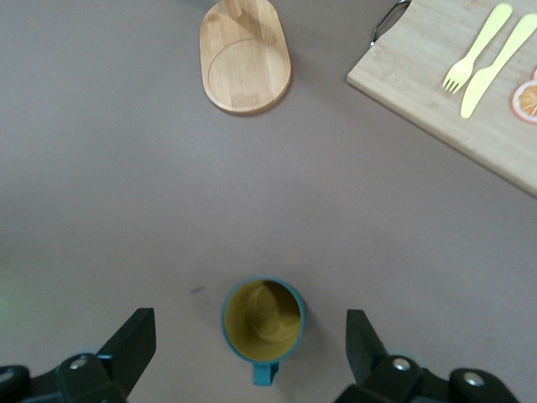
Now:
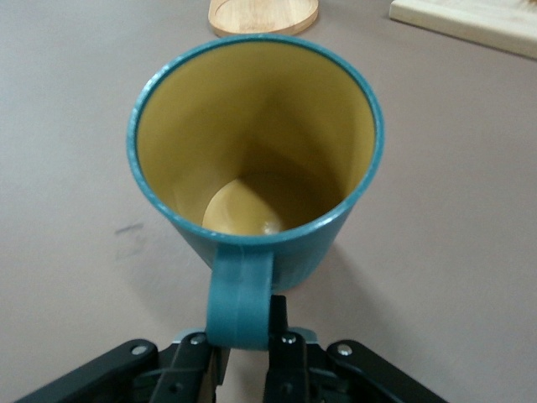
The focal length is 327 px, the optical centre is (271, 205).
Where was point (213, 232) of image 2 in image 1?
[259, 363]
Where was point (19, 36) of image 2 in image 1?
[48, 99]
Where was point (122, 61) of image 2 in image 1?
[146, 135]
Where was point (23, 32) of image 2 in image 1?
[49, 93]
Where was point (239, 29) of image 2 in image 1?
[231, 104]
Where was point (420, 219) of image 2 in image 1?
[349, 279]
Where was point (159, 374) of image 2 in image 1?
on the gripper
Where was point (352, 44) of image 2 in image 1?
[318, 117]
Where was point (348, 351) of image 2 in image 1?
on the gripper
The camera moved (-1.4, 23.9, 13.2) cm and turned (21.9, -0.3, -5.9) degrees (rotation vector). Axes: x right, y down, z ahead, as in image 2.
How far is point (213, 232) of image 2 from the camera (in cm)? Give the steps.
In image 1: (259, 363)
Lens distortion: small
With the camera's turn undone = (259, 363) rotated by (-21.9, 0.3, 5.9) degrees = (227, 561)
Shift in y = 561 - 232 = 329 px
Pixels from centre = 561 - 205 = 356 px
Depth = (focal length · move down - pixels from centre · move ahead) / shift = (327 · 23.9 - 356 · 13.2) / 329 = (7815.3 - 4699.2) / 329 = 3116.1 / 329 = 9.5 cm
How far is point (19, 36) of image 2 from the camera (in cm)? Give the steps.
In image 1: (48, 99)
Lens distortion: small
With the camera's turn undone = (48, 99) rotated by (-21.9, 0.3, 5.9) degrees = (68, 207)
Shift in y = 207 - 36 = 171 px
Pixels from centre = 207 - 205 = 2 px
Depth = (focal length · move down - pixels from centre · move ahead) / shift = (327 · 23.9 - 2 · 13.2) / 171 = (7815.3 - 26.4) / 171 = 7788.9 / 171 = 45.5 cm
